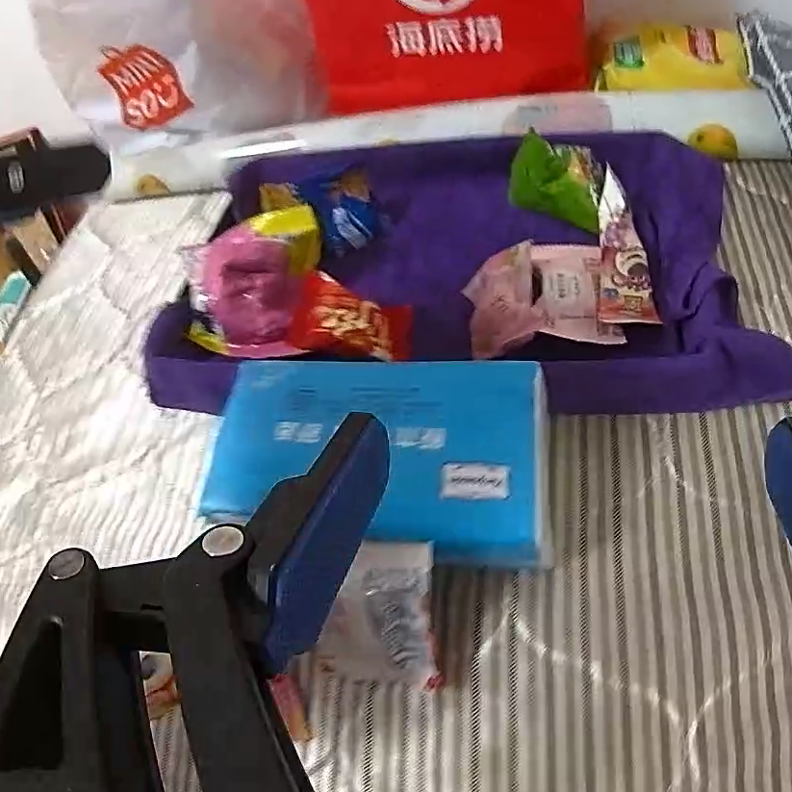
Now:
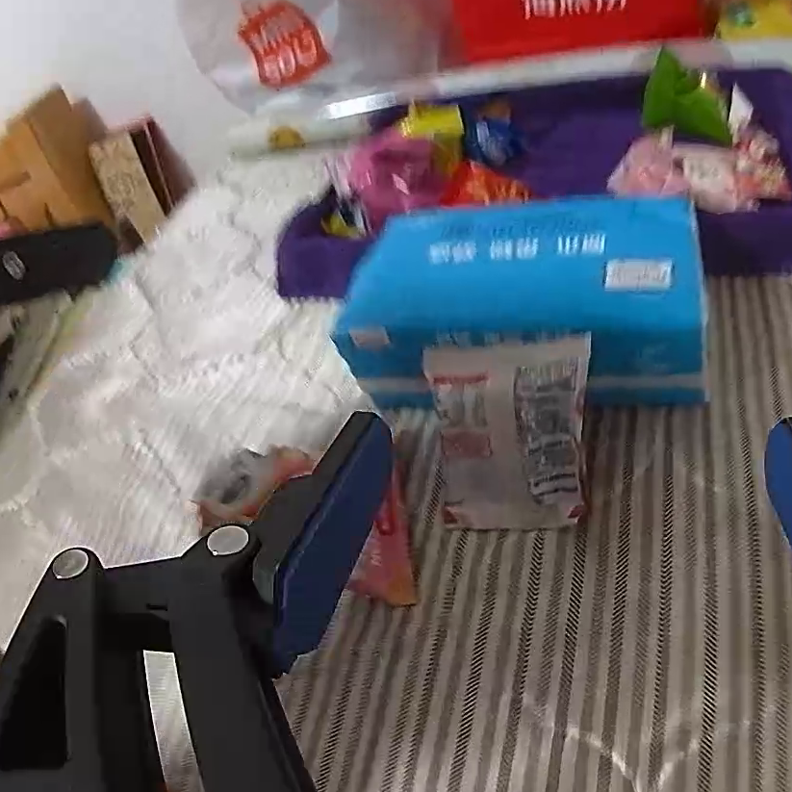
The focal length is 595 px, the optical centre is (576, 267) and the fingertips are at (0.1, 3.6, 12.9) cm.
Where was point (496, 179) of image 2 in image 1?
[345, 299]
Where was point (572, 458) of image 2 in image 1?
[423, 635]
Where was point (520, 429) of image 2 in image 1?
[374, 619]
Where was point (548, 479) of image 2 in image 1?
[405, 649]
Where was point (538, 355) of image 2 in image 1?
[383, 558]
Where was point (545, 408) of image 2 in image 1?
[393, 604]
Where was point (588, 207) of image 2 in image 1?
[431, 381]
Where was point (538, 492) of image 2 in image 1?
[398, 658]
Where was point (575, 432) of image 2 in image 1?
[424, 613]
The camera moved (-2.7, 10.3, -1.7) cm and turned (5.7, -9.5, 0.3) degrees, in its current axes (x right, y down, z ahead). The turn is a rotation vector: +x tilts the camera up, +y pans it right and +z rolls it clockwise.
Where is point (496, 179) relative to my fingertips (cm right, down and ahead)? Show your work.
Match in image 1: (345, 299)
Lens distortion: small
Corrected for the turn = (345, 299) rotated by (-5.7, 9.5, -0.3) degrees = (451, 357)
Parallax in y = 357 - 179 = 178 px
Pixels from centre = 357 - 267 = 90 px
Depth = (focal length * move down - pixels from centre * move ahead) / parallax = (595 * 10.3 - 90 * (-1.7)) / 178 = (6128.5 - (-153)) / 178 = 6281.5 / 178 = 35.3 cm
Right of the camera: about -4.9 cm
Down from the camera: about -5.3 cm
From the fingertips = (right, down, depth) - fingertips = (-4.9, -5.3, 35.3) - (0.1, 3.6, 12.9) = (-5.0, -8.9, 22.4) cm
Between the fingers? no
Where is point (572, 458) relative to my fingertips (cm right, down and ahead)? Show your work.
Match in image 1: (423, 635)
Lens distortion: too large to triangulate
Depth: about 21.1 cm
Right of the camera: about -0.2 cm
Down from the camera: about 7.0 cm
From the fingertips = (right, down, depth) - fingertips = (-0.2, 7.0, 21.1) - (0.1, 3.6, 12.9) = (-0.3, 3.4, 8.2) cm
Between the fingers? no
